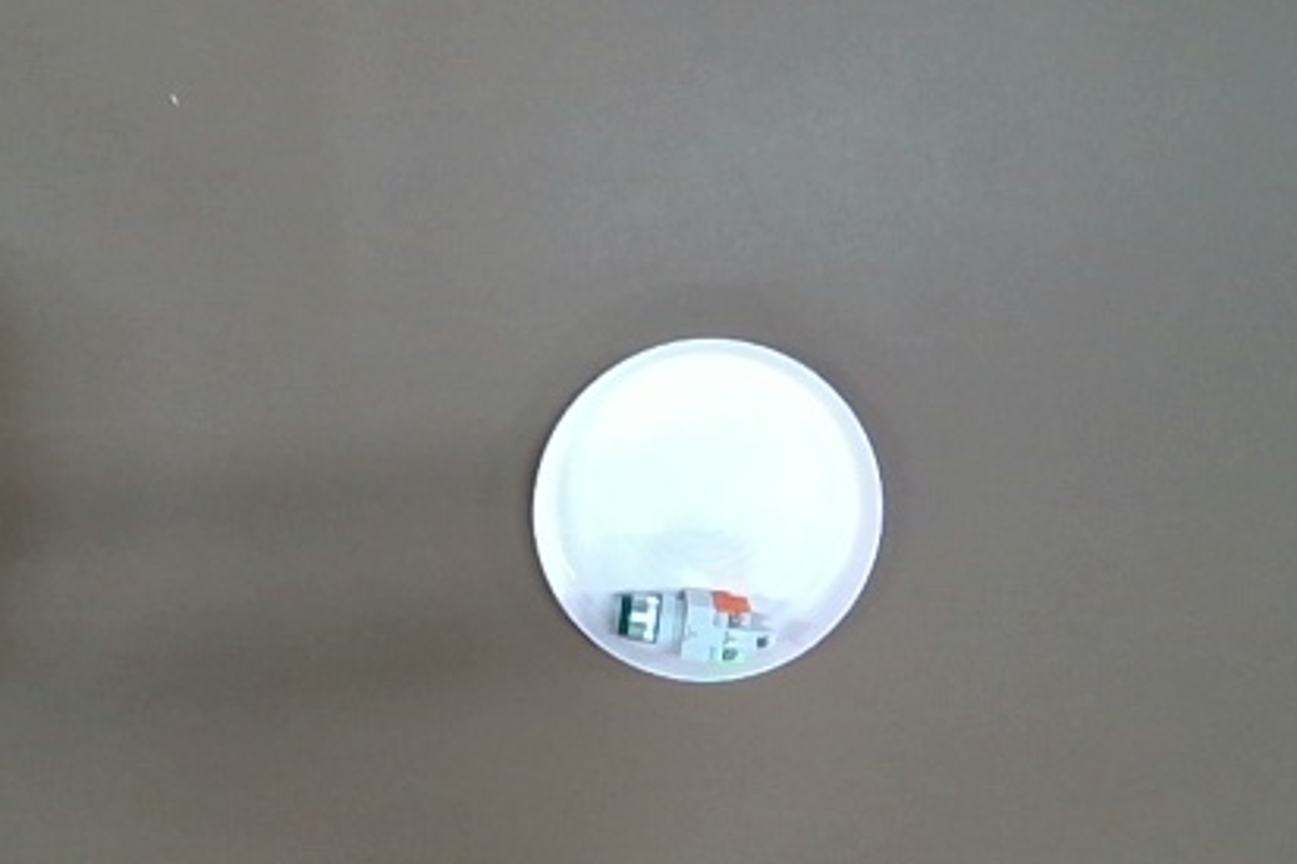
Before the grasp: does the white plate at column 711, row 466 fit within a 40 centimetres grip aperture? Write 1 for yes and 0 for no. 1
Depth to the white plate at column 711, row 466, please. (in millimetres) 658 millimetres.
